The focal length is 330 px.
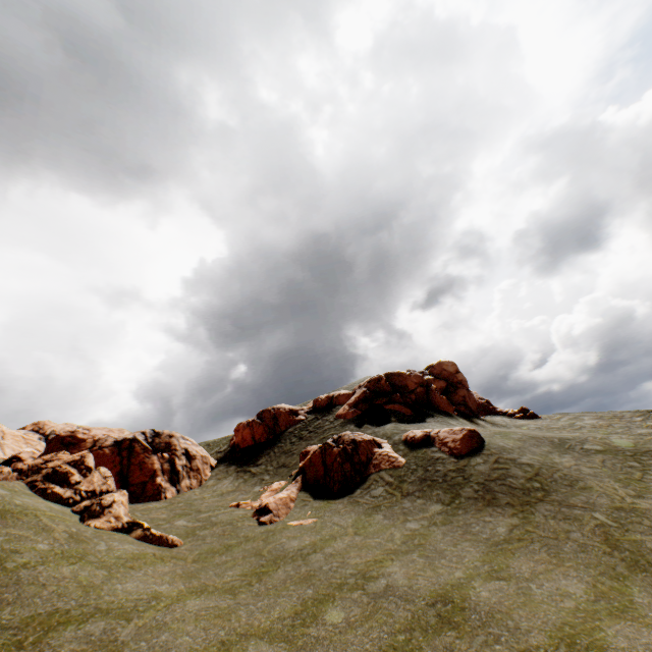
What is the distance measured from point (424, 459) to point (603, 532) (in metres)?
9.22

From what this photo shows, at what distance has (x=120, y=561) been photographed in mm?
12250

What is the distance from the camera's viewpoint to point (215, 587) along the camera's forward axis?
11.4 metres

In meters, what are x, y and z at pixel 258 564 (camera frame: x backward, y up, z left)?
(-12.84, -9.41, 2.67)

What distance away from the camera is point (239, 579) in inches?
467

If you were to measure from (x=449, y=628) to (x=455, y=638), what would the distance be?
1.09 feet

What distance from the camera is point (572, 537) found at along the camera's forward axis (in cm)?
1216

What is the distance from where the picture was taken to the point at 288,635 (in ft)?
29.0

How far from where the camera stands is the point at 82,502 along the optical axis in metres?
17.1

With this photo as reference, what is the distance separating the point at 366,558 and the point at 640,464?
16494 mm

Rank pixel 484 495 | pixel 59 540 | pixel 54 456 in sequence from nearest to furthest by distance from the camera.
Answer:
pixel 59 540 < pixel 484 495 < pixel 54 456

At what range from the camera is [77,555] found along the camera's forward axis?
38.8 feet

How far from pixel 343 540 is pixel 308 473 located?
8401 millimetres

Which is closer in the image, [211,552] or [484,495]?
[211,552]

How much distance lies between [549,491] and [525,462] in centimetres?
239

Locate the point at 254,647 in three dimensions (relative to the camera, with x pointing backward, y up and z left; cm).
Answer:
(-839, -827, 185)

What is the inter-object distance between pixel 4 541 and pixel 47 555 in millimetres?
1597

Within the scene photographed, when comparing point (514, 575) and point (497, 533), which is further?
point (497, 533)

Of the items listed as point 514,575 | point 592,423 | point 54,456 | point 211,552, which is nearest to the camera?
point 514,575

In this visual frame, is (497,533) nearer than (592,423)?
Yes

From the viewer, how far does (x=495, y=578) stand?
34.2 feet

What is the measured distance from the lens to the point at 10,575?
9984 millimetres

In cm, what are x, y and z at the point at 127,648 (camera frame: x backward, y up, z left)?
(-818, -809, 497)
